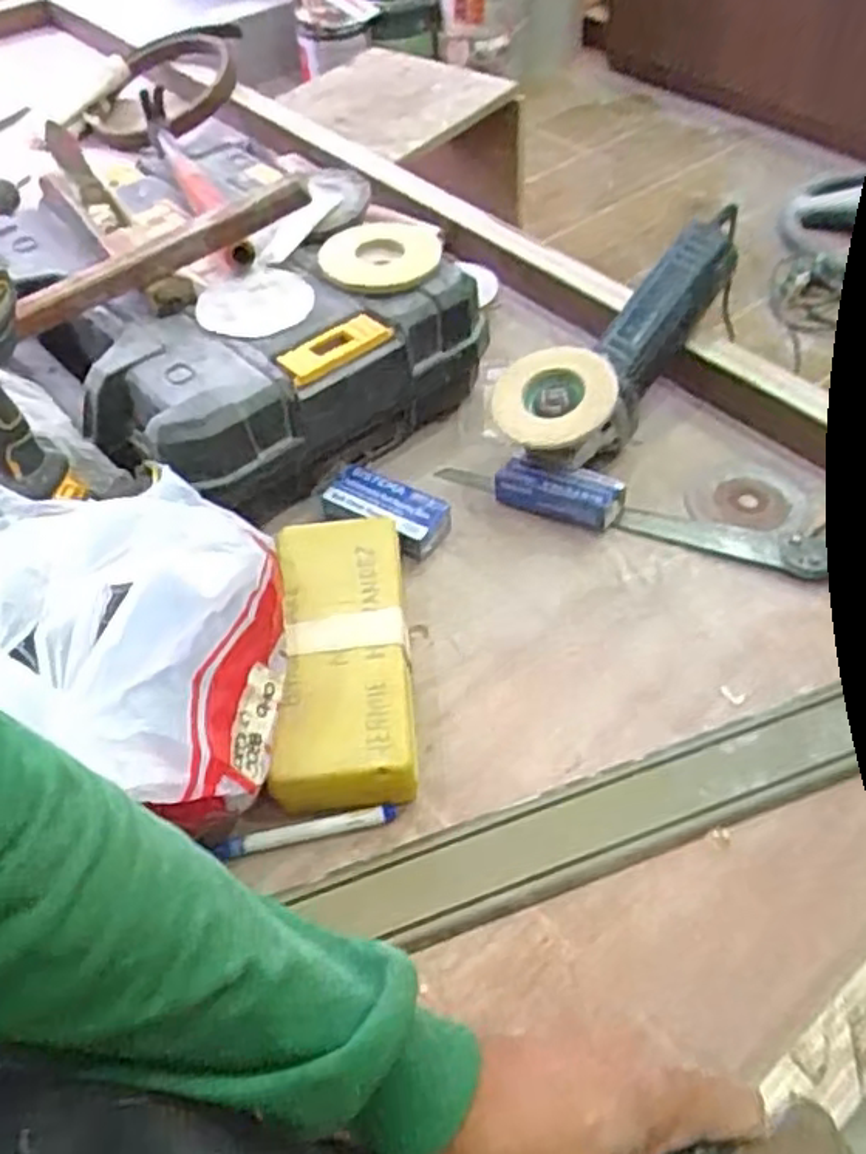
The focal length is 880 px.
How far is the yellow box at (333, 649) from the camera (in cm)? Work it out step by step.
Edge pixels: (325, 521), (344, 810)
Physical size: about 20.1 cm
Size in pixels = sqrt((344 - 325)^2 + (810 - 521)^2) = 290 px
Depth = focal length * physical size / size in pixels = 880 * 20.1 / 290 = 61.0 cm
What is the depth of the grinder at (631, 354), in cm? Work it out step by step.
Edge pixels: (493, 421), (736, 231)
Physical size: about 26.2 cm
Size in pixels = sqrt((736 - 493)^2 + (421 - 231)^2) = 308 px
Depth = focal length * physical size / size in pixels = 880 * 26.2 / 308 = 74.9 cm
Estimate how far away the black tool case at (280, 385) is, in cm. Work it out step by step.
Edge pixels: (91, 439), (476, 286)
Physical size: about 35.0 cm
Size in pixels = sqrt((476 - 91)^2 + (439 - 286)^2) = 414 px
Depth = focal length * physical size / size in pixels = 880 * 35.0 / 414 = 74.4 cm
